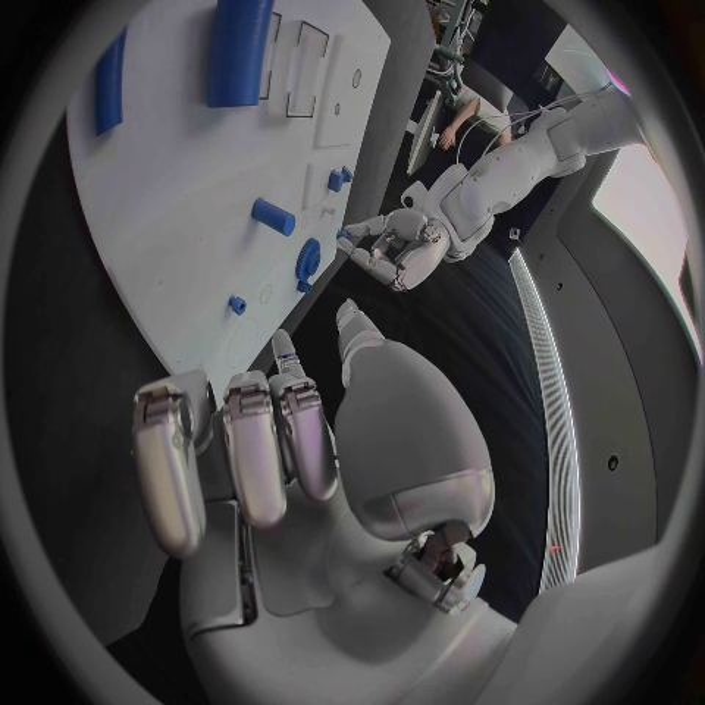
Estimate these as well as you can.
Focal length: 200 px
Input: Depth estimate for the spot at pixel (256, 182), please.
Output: 13.7 centimetres.
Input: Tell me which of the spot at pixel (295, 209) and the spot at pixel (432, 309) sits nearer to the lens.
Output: The spot at pixel (295, 209).
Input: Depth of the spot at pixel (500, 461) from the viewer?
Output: 80.5 centimetres.
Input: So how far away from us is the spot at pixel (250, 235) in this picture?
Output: 16.1 centimetres.
